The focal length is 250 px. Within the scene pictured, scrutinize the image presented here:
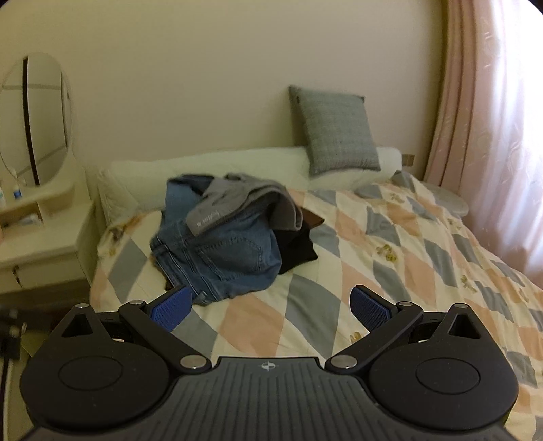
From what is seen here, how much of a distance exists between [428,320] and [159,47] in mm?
1106

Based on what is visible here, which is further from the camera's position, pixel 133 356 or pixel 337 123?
pixel 337 123

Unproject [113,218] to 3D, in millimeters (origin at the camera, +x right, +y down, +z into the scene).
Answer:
(-568, -44, 802)

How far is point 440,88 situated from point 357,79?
0.885 metres

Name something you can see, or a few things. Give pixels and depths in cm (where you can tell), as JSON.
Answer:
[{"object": "white dresser", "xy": [37, 237]}, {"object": "grey cushion", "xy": [334, 132], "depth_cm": 103.9}, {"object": "black garment", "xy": [295, 251], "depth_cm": 64.5}, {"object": "grey garment", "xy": [244, 200], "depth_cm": 51.6}]

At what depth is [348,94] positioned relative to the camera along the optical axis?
1.164 meters

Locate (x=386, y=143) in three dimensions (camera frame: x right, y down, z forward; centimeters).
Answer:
(73.7, -55.2, 142.8)

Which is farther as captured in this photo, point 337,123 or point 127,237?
point 337,123

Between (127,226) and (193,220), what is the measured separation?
36.2 centimetres

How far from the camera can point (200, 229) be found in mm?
492

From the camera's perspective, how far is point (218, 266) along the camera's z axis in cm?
55.1

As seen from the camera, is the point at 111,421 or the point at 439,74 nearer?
the point at 111,421

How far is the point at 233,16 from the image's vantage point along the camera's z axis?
30.41 inches

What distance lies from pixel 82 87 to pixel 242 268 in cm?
92.5

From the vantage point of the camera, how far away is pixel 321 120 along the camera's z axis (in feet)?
3.362

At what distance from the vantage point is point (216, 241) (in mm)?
527

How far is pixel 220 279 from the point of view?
54.7 cm

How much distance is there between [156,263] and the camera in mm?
578
